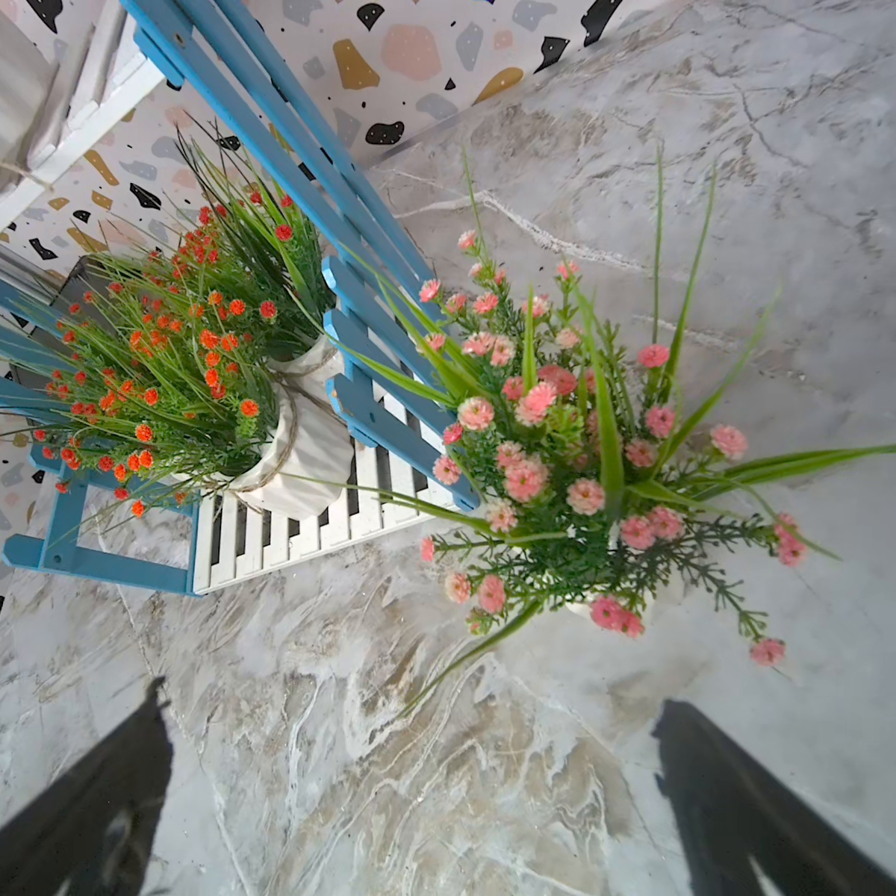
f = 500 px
Q1. Lateral offset, tool tip to the pink plant located at [727, 437]?
a: 9.8 centimetres right b: 9.8 centimetres left
A1. a

Q2. Determine the axial distance between the fingertips and the pink plant located at [727, 437].
a: 4.6 centimetres b: 8.2 centimetres
A2. b

Q3. Homework: in the wrist camera image, how far above or below the gripper axis is the pink plant located at [727, 437] in centimetres?
A3. 1.9 centimetres up

